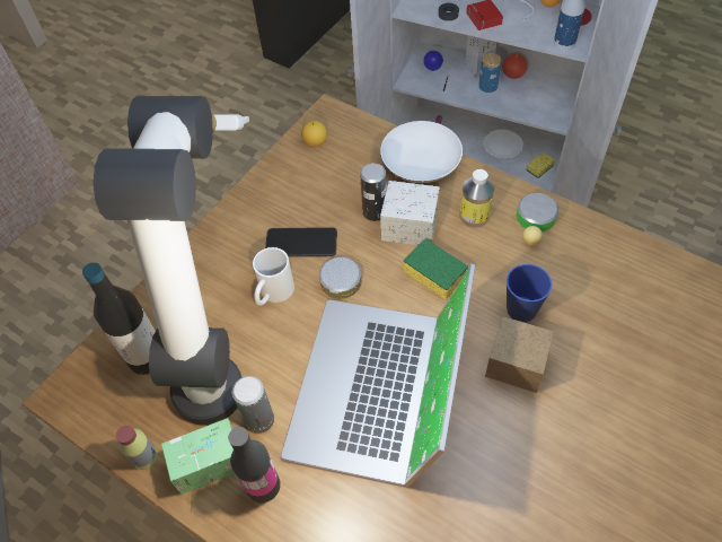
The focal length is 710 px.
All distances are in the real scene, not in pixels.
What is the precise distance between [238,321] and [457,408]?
1.521 ft

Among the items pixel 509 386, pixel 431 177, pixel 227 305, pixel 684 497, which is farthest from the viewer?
pixel 431 177

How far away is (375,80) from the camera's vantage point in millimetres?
2167

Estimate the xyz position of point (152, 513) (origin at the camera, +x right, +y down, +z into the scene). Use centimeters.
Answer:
(-56.3, 65.5, 193.1)

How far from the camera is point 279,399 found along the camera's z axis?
132.7cm

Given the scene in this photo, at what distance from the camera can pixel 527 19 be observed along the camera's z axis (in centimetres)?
211.3

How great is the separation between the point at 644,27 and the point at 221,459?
1254mm

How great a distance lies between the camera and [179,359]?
1.171 m

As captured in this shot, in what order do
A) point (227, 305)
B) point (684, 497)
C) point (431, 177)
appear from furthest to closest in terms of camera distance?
point (431, 177) > point (227, 305) > point (684, 497)

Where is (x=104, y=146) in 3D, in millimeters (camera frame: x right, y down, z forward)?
(-978, -475, 2719)

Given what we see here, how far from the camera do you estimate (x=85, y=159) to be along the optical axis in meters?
2.684

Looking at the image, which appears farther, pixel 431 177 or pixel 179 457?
pixel 431 177

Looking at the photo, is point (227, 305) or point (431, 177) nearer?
point (227, 305)

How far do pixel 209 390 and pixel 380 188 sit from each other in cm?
53.0

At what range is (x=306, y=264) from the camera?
149.5cm

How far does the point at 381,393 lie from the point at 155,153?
604mm

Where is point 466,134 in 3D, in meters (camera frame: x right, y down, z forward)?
(0.392, -0.505, 2.651)

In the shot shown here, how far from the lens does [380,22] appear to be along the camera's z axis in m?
2.073

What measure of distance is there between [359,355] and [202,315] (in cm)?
33.8

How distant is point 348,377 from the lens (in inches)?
52.44

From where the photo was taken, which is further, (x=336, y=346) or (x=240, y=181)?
(x=240, y=181)

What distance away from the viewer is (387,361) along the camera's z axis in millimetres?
1347

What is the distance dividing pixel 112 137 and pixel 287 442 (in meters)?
1.880
